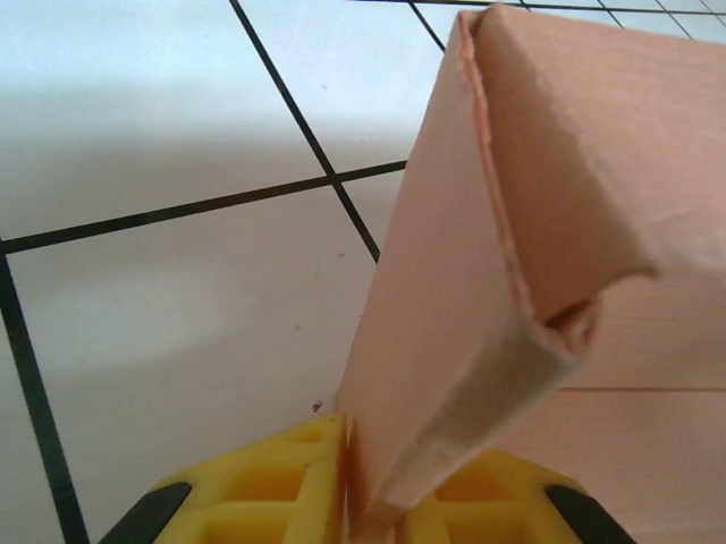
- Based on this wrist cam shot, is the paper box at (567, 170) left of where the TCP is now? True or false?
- false
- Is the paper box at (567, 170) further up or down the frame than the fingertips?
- up
